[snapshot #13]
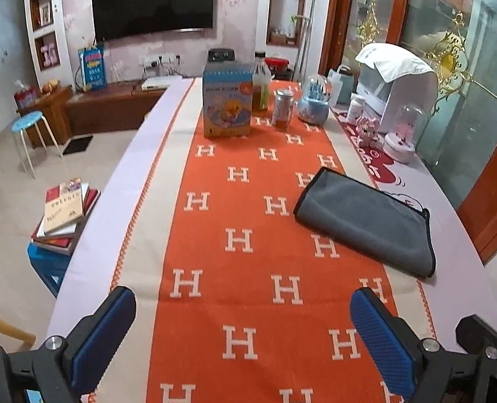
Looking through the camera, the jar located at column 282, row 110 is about 66.3 cm away.
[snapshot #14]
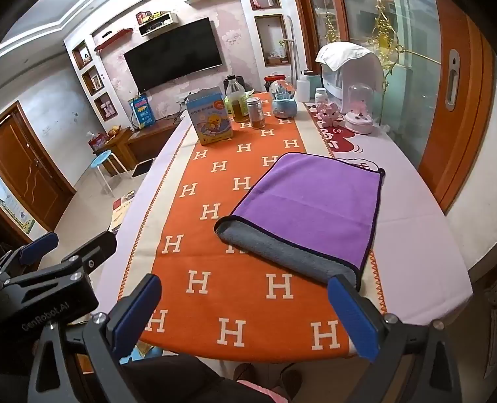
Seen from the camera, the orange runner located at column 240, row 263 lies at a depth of 35.8 cm.
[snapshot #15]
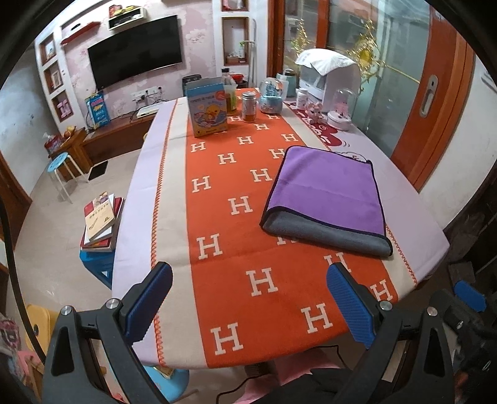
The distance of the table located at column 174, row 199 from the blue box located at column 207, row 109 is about 31.7 cm.
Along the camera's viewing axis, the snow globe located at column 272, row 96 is 66.0 cm out.
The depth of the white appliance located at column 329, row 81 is 60.4 cm.
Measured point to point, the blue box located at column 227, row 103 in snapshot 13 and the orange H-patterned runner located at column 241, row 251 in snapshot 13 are 37.4 cm apart.
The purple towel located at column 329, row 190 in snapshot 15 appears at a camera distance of 44.0 cm.
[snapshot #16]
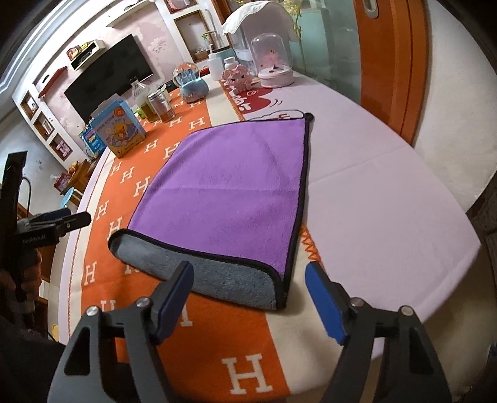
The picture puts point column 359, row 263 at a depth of 17.4 cm.
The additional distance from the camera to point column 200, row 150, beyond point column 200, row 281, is 16.2 cm.
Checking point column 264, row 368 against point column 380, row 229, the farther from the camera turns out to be point column 380, row 229.
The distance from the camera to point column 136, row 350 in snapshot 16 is 4.5 cm.
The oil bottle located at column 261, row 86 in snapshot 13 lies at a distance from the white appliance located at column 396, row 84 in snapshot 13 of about 42.0 cm.
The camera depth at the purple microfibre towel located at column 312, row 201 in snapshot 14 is 42.0 cm.
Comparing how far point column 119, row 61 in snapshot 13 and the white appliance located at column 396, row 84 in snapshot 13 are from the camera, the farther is point column 119, row 61 in snapshot 13.
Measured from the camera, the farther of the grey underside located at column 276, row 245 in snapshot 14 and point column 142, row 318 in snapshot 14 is the grey underside located at column 276, row 245 in snapshot 14.
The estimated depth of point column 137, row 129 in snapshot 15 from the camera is 171.0 cm.
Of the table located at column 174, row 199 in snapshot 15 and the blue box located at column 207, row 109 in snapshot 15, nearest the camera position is the table.
